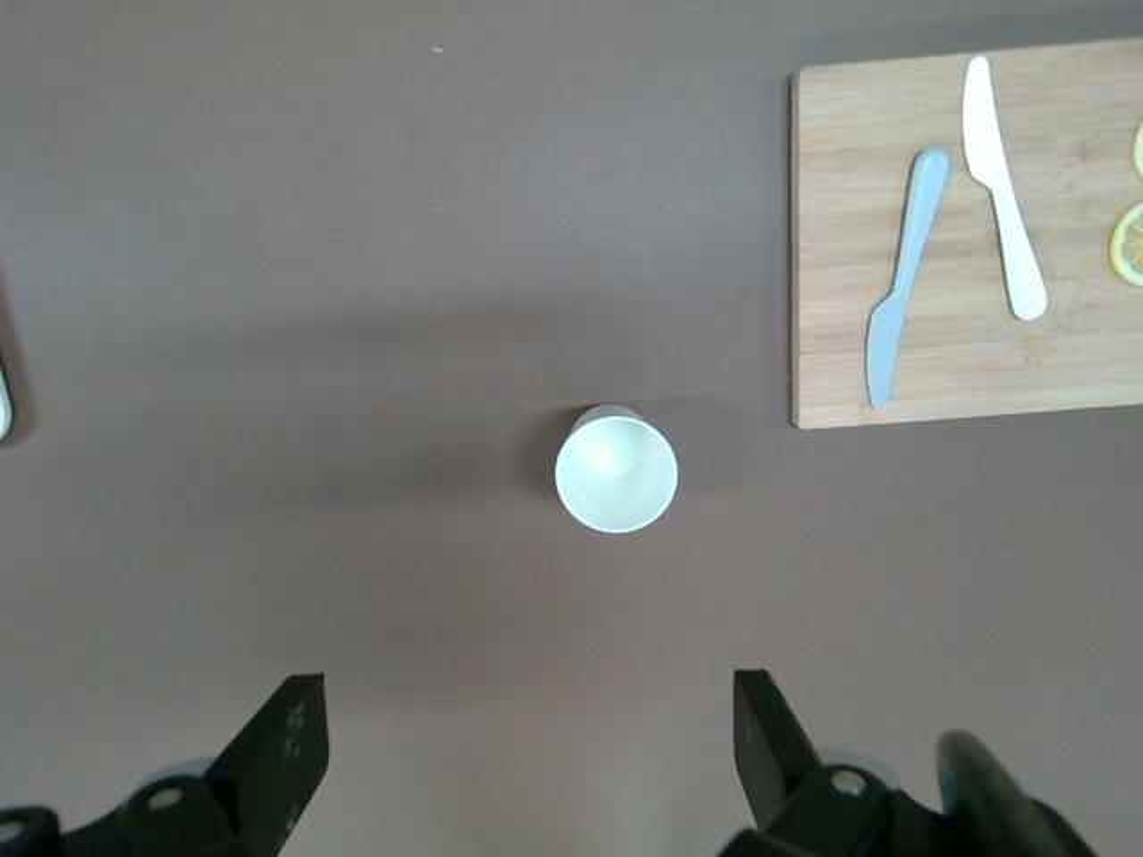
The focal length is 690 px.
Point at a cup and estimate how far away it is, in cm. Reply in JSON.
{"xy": [617, 468], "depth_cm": 51.1}
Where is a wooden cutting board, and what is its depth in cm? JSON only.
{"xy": [1068, 102], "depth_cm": 44.3}
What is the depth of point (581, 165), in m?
0.461
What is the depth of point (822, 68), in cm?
43.7
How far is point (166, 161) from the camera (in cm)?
45.8
